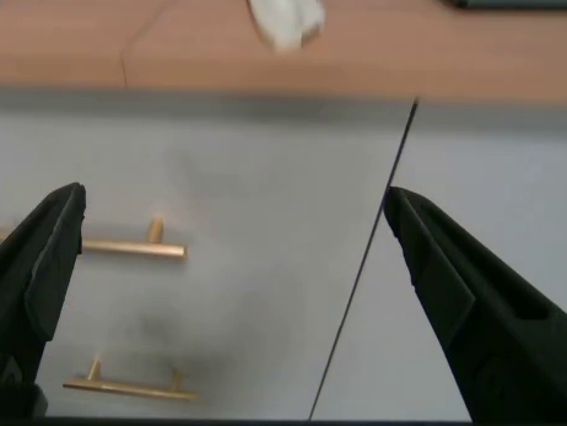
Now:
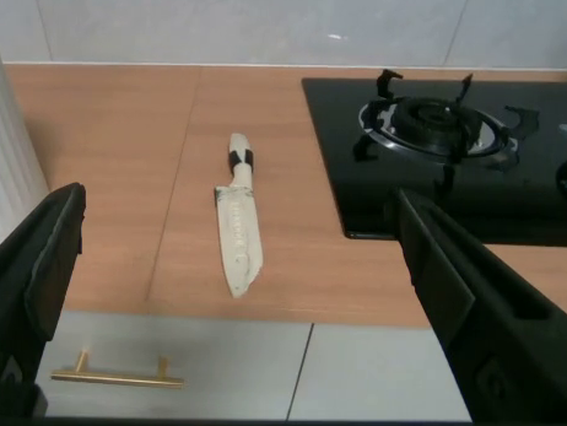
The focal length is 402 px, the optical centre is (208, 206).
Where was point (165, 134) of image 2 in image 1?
out of view
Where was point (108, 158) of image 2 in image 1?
out of view
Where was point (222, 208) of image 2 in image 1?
out of view
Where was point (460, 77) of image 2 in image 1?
out of view
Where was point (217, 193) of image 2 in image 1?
out of view
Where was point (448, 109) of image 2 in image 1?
out of view
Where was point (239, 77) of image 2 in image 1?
out of view
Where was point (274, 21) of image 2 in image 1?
out of view
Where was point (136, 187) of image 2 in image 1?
out of view
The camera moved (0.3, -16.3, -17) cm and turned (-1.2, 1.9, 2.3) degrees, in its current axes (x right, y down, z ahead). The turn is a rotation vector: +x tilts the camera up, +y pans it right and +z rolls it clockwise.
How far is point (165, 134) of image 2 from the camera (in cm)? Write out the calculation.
In image 1: out of view, so can't triangulate
Depth ≈ 56.8 cm
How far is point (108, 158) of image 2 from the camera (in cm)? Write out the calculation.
In image 1: out of view, so can't triangulate
Depth ≈ 52.3 cm
